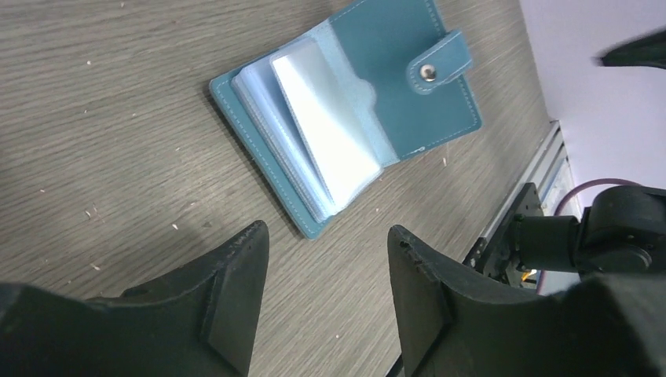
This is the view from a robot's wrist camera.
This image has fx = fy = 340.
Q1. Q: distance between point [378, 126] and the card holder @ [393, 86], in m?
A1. 0.030

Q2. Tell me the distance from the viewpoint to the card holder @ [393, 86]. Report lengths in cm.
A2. 22.2

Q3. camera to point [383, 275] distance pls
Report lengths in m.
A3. 0.254

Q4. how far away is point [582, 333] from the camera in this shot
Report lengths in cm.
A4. 3.8

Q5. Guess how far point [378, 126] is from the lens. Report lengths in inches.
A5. 9.4

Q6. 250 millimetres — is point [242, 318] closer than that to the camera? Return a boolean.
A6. true

